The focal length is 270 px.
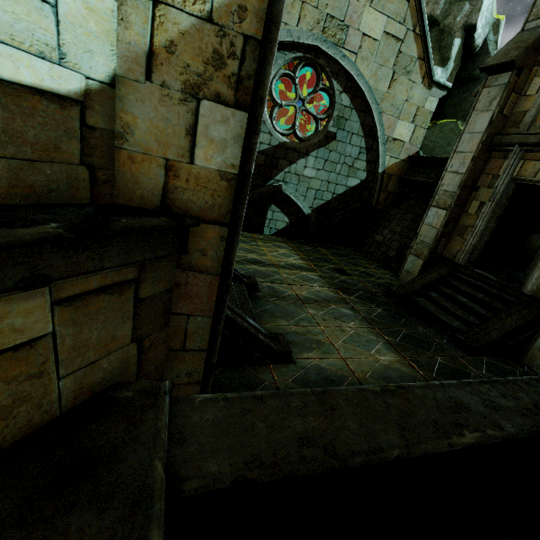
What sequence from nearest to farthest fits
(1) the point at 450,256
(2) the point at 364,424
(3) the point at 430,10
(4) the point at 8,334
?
(4) the point at 8,334 < (2) the point at 364,424 < (1) the point at 450,256 < (3) the point at 430,10

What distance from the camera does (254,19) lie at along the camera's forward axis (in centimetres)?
170

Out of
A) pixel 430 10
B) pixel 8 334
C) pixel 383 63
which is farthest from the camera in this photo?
pixel 430 10

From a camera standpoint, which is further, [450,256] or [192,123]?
[450,256]

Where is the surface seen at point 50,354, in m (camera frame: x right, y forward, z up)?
(-1.29, 1.58, -0.50)

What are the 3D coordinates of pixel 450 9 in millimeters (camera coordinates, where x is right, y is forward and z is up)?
(9221, 13820, 13324)

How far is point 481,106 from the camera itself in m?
7.58

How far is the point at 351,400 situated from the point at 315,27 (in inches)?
444

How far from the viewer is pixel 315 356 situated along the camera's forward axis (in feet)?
15.2

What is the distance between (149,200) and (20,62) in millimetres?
891

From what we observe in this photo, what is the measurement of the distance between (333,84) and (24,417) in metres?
11.9

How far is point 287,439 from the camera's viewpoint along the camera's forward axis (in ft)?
6.75

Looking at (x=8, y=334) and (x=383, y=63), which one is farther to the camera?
(x=383, y=63)

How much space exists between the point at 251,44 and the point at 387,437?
3.13 metres

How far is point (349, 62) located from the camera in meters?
9.62

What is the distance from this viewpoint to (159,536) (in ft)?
4.50

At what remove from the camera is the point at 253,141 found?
6.34 ft

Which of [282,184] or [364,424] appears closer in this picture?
[364,424]

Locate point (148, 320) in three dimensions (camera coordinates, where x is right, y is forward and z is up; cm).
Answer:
(-98, 218, -40)

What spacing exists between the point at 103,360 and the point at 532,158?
9.80 m

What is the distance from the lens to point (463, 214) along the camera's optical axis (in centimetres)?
827

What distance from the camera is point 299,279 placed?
7.68 m

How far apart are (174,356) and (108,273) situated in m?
1.20
